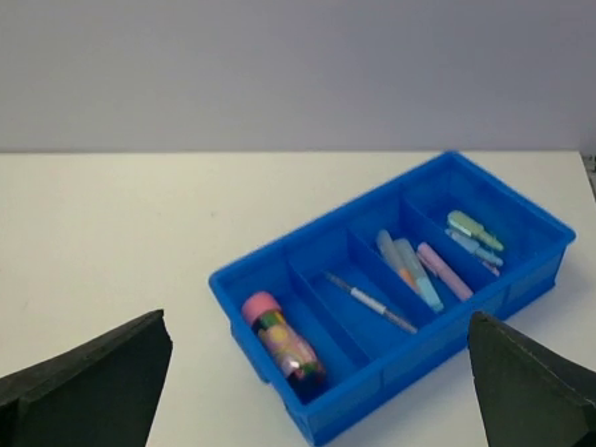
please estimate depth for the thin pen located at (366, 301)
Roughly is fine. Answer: The camera is 23 in from the thin pen located at (366, 301).
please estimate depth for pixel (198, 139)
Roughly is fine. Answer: The camera is 34 in from pixel (198, 139).
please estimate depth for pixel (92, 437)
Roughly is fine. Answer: The camera is 4 in from pixel (92, 437).
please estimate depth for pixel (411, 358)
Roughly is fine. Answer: The camera is 18 in from pixel (411, 358).
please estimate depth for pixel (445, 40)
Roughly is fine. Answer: The camera is 26 in from pixel (445, 40).
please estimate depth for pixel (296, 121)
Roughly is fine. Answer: The camera is 32 in from pixel (296, 121).
